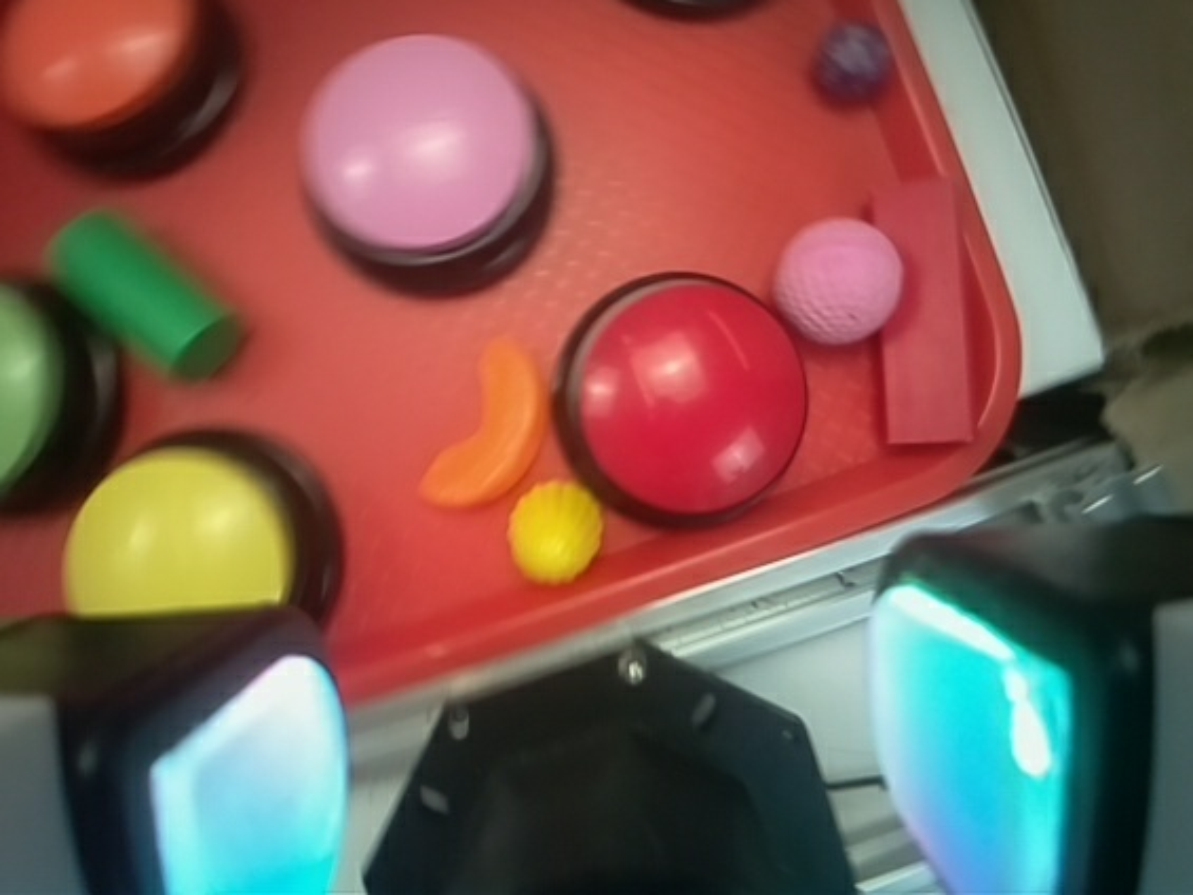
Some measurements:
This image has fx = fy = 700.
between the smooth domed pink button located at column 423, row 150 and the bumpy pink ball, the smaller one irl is the bumpy pink ball.
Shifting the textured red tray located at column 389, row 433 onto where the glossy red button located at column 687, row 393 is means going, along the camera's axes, 101 mm to the right, 14 mm up and 31 mm back.
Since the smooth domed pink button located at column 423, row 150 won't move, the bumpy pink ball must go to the left in the image to meet it.
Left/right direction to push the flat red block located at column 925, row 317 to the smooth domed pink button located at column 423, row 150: left.
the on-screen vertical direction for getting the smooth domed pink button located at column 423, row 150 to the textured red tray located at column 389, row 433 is down
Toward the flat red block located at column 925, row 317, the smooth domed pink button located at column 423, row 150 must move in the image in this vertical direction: down.
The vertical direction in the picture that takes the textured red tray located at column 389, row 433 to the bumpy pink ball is up.
